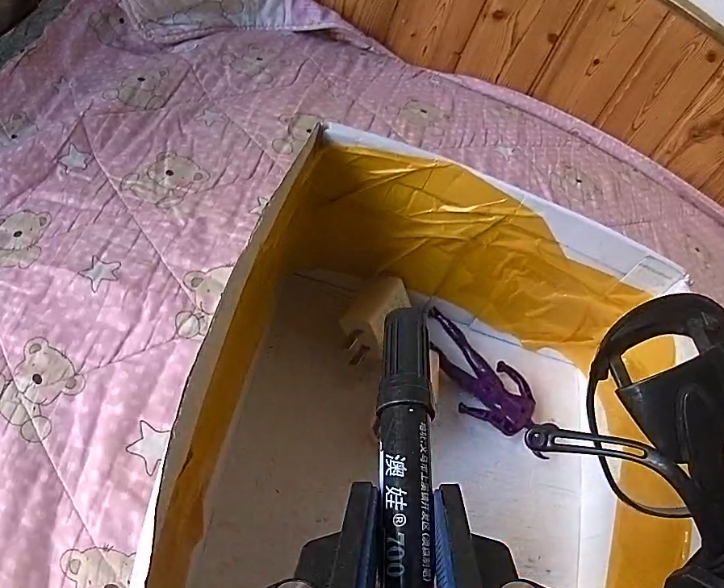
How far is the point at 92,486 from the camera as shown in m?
0.216

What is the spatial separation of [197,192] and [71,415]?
186 mm

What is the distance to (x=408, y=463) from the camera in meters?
0.115

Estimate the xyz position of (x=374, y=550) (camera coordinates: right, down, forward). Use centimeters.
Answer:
(0.2, 5.4, 9.6)

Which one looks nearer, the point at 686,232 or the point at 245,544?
the point at 245,544

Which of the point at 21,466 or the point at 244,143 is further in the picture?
the point at 244,143

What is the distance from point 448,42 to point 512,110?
0.111m

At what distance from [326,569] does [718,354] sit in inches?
4.48

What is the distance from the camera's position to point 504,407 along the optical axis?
0.285 meters

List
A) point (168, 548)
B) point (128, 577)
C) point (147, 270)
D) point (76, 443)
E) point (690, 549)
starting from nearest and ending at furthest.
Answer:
point (168, 548)
point (690, 549)
point (128, 577)
point (76, 443)
point (147, 270)

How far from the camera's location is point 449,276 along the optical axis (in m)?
0.299

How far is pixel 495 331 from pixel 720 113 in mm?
460

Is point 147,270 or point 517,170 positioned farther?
point 517,170

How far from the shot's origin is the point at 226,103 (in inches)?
16.55

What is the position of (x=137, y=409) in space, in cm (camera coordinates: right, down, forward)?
(-12.4, 5.9, 24.7)

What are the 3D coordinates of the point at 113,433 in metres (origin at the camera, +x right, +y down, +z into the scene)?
(-0.136, 0.070, 0.236)

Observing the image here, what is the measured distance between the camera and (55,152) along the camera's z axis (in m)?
0.339

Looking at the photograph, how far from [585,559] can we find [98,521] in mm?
282

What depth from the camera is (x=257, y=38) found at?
0.486 m

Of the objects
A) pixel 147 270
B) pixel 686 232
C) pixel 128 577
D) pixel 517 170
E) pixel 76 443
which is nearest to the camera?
pixel 128 577

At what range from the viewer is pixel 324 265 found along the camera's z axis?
310 millimetres

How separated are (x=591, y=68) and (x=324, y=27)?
30.9 centimetres

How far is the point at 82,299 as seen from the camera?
0.915 ft
